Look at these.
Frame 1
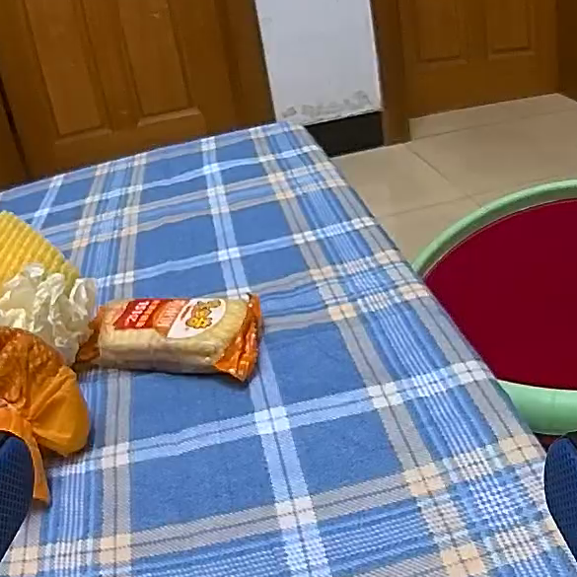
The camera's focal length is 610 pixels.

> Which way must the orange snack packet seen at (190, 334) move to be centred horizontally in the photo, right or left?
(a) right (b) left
a
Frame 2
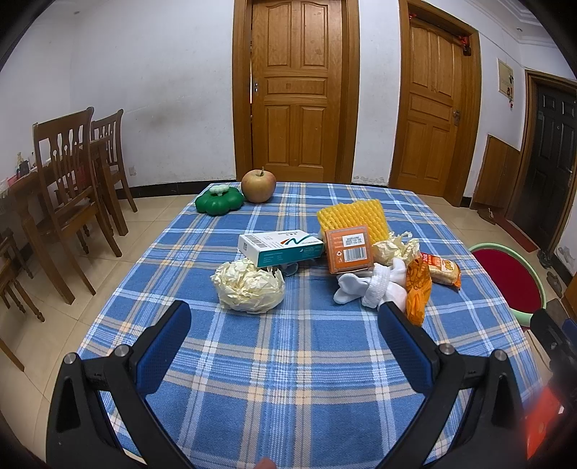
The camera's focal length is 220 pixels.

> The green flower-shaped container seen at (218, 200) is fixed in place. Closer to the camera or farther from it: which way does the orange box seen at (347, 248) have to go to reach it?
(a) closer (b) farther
b
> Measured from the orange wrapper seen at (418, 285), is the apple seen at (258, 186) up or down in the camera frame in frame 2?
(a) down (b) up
b
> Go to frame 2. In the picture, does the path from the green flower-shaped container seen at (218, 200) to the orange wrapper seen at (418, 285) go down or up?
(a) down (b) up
a
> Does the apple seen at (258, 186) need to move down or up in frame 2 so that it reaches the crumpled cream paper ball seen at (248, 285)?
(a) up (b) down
b
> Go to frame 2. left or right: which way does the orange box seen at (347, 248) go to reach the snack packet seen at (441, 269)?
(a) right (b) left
a
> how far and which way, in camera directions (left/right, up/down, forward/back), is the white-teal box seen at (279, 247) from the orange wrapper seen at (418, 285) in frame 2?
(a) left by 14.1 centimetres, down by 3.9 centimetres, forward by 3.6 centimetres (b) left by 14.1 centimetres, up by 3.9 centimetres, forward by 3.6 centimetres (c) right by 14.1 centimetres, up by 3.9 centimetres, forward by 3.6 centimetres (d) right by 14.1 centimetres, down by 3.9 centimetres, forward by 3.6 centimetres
b
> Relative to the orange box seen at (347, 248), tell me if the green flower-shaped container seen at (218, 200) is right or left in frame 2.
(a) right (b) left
b
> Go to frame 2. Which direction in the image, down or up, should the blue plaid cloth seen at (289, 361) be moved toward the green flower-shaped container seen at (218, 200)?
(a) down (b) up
b
